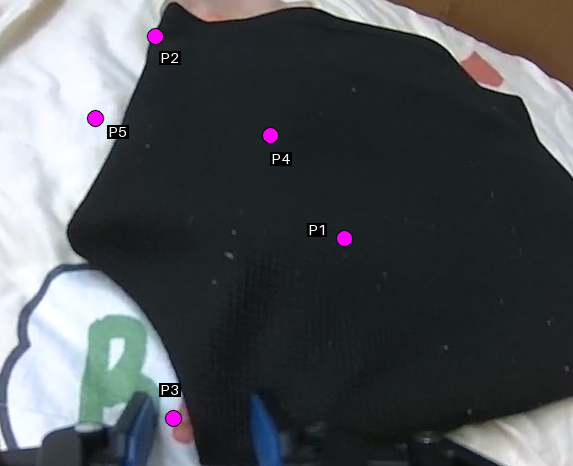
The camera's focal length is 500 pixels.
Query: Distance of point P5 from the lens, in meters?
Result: 0.235 m.
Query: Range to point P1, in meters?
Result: 0.204 m.
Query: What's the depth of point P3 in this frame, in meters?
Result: 0.153 m.
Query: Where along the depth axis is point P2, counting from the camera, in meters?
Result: 0.275 m.
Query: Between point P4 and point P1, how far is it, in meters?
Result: 0.064 m.
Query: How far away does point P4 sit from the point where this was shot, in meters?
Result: 0.232 m.
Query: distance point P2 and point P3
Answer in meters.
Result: 0.223 m.
